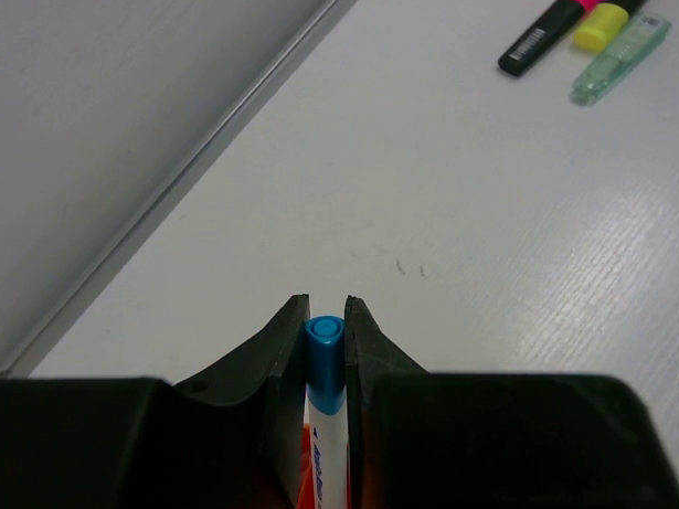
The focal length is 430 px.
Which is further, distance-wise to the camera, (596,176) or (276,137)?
(276,137)

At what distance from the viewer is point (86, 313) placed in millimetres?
397

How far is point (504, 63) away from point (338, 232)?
0.637 ft

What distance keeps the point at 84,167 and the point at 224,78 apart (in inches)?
6.61

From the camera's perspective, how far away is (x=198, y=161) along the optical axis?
0.447 metres

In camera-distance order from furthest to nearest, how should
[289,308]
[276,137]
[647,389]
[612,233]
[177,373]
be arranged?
[276,137] → [177,373] → [612,233] → [647,389] → [289,308]

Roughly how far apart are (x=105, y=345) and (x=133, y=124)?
0.687ft

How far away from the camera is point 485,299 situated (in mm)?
293

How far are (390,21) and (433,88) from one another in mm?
101

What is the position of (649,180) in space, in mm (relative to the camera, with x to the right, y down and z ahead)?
(211, -50, 289)

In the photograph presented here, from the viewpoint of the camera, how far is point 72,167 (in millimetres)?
397

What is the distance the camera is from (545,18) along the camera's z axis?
0.346 meters

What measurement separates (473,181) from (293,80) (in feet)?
0.703

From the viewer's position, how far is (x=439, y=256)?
1.033 feet

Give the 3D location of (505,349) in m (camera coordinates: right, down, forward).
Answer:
(0.107, 0.062, 0.278)

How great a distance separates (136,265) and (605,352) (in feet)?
1.248

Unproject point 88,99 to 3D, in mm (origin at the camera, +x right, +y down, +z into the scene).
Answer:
(-220, -136, 379)

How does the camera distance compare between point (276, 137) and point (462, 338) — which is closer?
point (462, 338)

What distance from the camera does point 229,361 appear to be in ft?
0.299

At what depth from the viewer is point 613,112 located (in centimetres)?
31.5

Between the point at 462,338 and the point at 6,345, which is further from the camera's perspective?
the point at 6,345

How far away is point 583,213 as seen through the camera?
11.59 inches

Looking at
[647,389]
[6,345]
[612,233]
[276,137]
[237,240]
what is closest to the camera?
[647,389]
